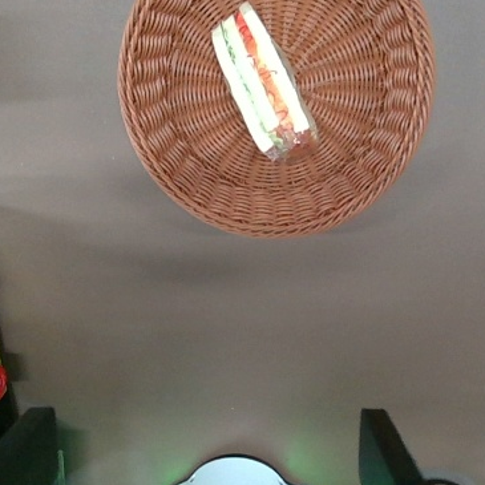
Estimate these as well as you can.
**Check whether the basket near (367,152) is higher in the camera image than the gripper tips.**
Yes.

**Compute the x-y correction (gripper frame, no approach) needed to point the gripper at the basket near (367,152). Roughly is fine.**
It's 13 cm right and 9 cm up in the gripper's frame.

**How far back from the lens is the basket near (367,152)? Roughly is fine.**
It's 53 cm away.

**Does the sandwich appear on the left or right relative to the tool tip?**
Easy: right.

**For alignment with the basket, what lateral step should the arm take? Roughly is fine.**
About 13 cm right, I think.

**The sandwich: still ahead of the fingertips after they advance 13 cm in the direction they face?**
yes

